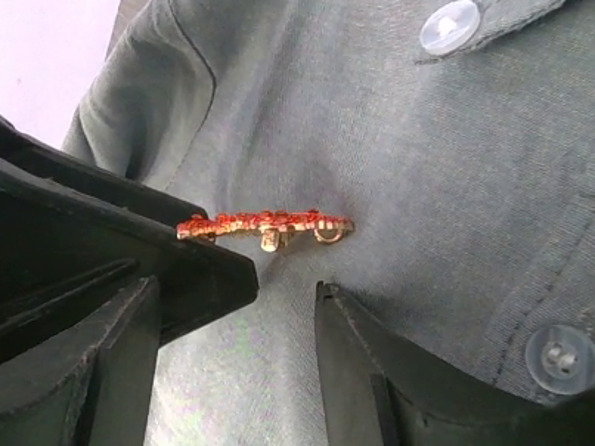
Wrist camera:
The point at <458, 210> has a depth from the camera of 4.6in.
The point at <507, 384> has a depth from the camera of 4.1in.
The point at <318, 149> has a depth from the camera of 6.4in.
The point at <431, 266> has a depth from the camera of 4.8in.
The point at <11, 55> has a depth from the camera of 18.2in.
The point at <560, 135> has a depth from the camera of 4.0in.
